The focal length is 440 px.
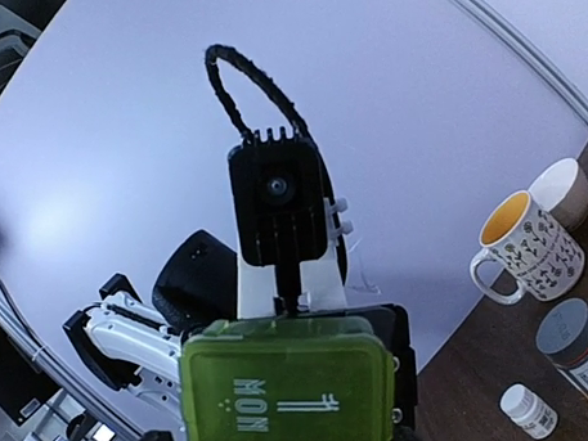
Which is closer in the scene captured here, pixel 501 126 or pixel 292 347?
pixel 292 347

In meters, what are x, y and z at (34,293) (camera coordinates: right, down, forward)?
(-0.497, 0.142, 0.727)

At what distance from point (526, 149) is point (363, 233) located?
1.106ft

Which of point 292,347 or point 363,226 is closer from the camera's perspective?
point 292,347

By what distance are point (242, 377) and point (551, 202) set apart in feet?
1.973

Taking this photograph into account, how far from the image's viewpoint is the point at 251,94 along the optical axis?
70.2cm

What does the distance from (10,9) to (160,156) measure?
6.345 ft

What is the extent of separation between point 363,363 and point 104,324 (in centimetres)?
38.1

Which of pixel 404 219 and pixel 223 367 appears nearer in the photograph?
pixel 223 367

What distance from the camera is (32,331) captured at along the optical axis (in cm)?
73.1

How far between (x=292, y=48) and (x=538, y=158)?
478 mm

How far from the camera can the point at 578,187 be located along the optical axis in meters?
0.490

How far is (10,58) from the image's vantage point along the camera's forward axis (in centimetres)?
197.1

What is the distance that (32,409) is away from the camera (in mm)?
765

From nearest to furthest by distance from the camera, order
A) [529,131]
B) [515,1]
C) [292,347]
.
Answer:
[292,347]
[515,1]
[529,131]

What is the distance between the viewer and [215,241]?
27.6cm

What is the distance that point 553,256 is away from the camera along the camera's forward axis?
44.6cm

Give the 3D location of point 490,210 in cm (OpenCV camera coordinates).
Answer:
(34.1, -1.7, 70.5)

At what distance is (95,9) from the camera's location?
70.3cm

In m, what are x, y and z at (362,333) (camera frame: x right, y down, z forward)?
(0.014, 0.023, 0.087)

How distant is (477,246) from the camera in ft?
2.320

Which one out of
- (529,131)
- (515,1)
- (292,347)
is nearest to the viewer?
(292,347)

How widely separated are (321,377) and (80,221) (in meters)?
0.743
